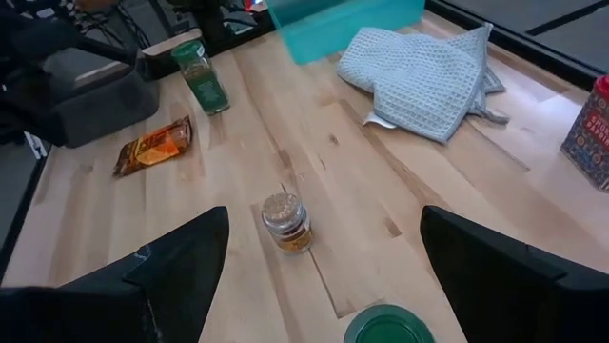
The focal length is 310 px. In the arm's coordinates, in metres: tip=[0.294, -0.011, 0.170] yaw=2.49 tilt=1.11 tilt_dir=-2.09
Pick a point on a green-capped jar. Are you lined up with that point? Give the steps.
Green-capped jar: at (385, 327)
Going straight down, the gripper lands: below the image
Offset right in the image ≈ 0.009 m
Offset up in the image ≈ -0.016 m, after correcting for the viewing angle (in raw pixels, the point is above the landing spot)
Image right, in the arm's axes = (cos(yaw), sin(yaw)) = (cos(2.49), sin(2.49)) = (-0.795, 0.606)
Image up, in the arm's axes = (-sin(yaw), cos(yaw)) = (-0.606, -0.795)
Move = offset right · image right + offset up · image up = 0.009 · (-0.795, 0.606) + (-0.016) · (-0.606, -0.795) = (0.003, 0.018) m
Target = tip + move = (0.294, -0.011) + (0.003, 0.018) = (0.297, 0.007) m
Length of the move = √(0.003² + 0.018²) = 0.018 m
Lined up (within 0.02 m)? 0.018 < 0.02, so yes
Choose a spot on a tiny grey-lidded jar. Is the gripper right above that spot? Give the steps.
Tiny grey-lidded jar: at (286, 224)
Going straight down, the gripper lands: below the image
Offset right in the image ≈ -0.063 m
Offset up in the image ≈ 0.088 m
Image right, in the arm's axes = (cos(yaw), sin(yaw)) = (cos(2.49), sin(2.49)) = (-0.795, 0.606)
Image up, in the arm's axes = (-sin(yaw), cos(yaw)) = (-0.606, -0.795)
Move = offset right · image right + offset up · image up = -0.063 · (-0.795, 0.606) + 0.088 · (-0.606, -0.795) = (-0.003, -0.108) m
Target = tip + move = (0.294, -0.011) + (-0.003, -0.108) = (0.291, -0.119) m
Length of the move = √((-0.003)² + (-0.108)²) = 0.108 m
Lined up (within 0.02 m)? 0.108 ≥ 0.02, so no
